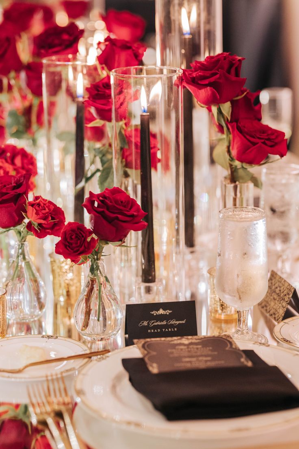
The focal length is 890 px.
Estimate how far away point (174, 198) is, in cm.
124.8
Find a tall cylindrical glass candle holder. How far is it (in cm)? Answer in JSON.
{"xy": [150, 179], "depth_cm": 120.6}
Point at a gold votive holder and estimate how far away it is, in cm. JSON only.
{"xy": [65, 294], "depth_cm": 128.1}
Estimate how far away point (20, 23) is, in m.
1.850
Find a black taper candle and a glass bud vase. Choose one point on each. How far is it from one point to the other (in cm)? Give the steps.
Black taper candle: pixel (187, 149), depth ≈ 138.2 cm
Glass bud vase: pixel (24, 287), depth ≈ 121.1 cm
Offset in the image plane ≈ 30.4 cm
Depth offset = 138.2 − 121.1 = 17.1 cm
Straight-line distance = √(offset in the image plane² + depth offset²) = √(30.4² + 17.1²) = 34.9 cm
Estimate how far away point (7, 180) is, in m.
1.174
